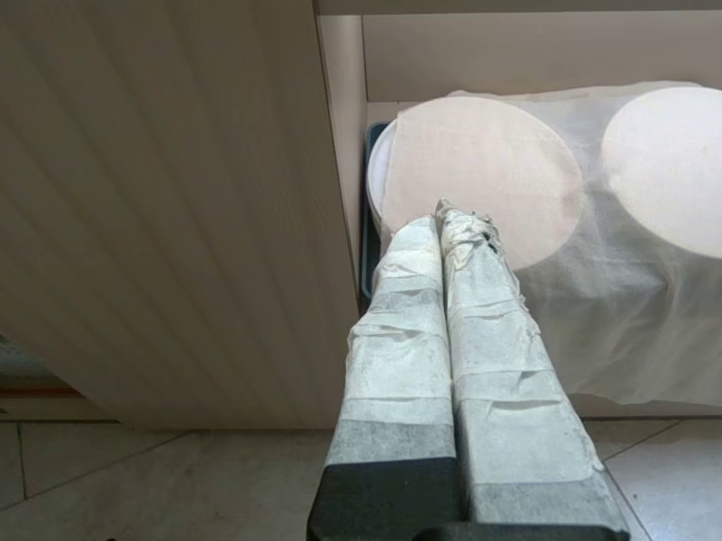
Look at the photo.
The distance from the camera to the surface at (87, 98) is 35.5 cm.
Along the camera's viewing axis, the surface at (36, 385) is 98.0 cm out.
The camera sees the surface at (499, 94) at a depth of 76.8 cm.
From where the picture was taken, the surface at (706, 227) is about 58.8 cm away.
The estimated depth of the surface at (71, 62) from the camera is 33.1 cm.
